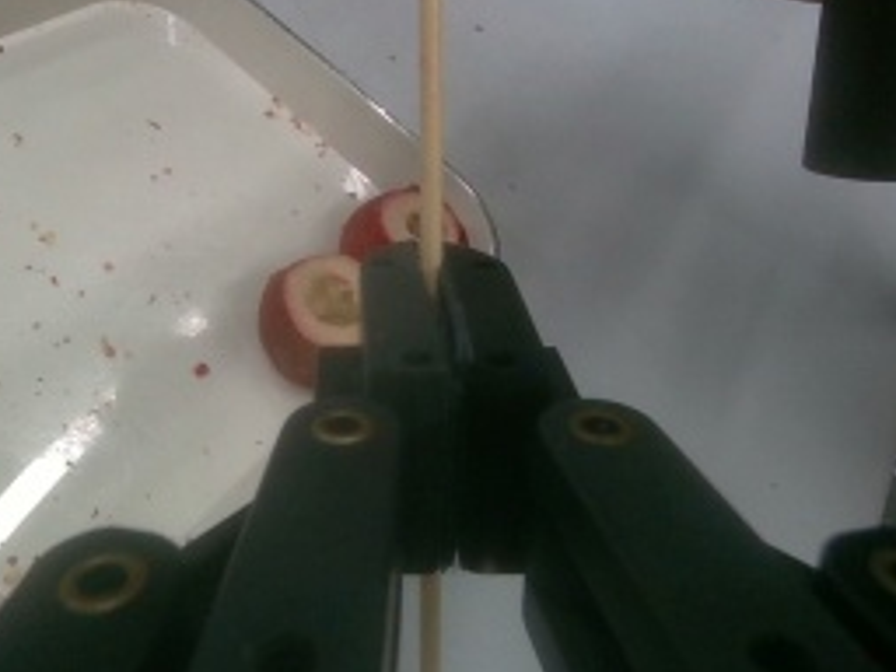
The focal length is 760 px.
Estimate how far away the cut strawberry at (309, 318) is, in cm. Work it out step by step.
Physical size ~ 2.8 cm
Opposite edges: (309, 260), (309, 386)
Size in pixels = 386 - 260 = 126 px
Distance from the camera = focal length * physical size / size in pixels = 760 * 2.8 / 126 = 16.9 cm
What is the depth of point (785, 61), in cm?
35.3
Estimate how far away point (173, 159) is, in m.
0.20
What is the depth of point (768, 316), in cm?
24.6
